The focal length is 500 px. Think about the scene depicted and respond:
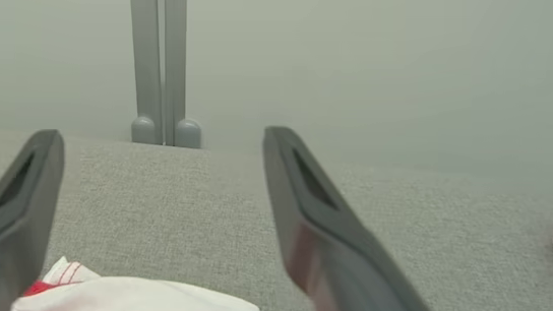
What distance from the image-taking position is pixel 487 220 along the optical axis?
421mm

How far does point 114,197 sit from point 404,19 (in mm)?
460

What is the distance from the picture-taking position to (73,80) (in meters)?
0.72

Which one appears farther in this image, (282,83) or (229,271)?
(282,83)

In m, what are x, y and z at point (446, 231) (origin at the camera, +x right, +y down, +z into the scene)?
(0.115, 0.052, 0.400)

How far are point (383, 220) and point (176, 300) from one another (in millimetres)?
198

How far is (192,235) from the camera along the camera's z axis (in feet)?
1.15

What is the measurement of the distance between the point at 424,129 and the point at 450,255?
408 millimetres

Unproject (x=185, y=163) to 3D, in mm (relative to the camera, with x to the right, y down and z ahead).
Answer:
(-78, 7, 439)

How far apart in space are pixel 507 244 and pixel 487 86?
37.8 centimetres

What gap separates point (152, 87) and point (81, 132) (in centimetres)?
15.0

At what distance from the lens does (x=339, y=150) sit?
0.78 meters

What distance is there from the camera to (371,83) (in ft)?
2.38

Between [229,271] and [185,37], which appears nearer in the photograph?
[229,271]

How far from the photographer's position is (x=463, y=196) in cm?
44.6

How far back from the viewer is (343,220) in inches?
3.55

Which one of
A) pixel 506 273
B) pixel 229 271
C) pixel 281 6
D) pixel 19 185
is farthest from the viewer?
pixel 281 6

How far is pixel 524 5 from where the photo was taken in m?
0.67

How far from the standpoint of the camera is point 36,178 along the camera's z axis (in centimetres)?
8.7

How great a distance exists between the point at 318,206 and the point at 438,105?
0.68m

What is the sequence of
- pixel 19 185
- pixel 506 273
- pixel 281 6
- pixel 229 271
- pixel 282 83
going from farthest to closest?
1. pixel 282 83
2. pixel 281 6
3. pixel 506 273
4. pixel 229 271
5. pixel 19 185

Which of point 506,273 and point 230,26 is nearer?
point 506,273

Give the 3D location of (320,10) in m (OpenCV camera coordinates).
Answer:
(0.057, -0.188, 0.671)
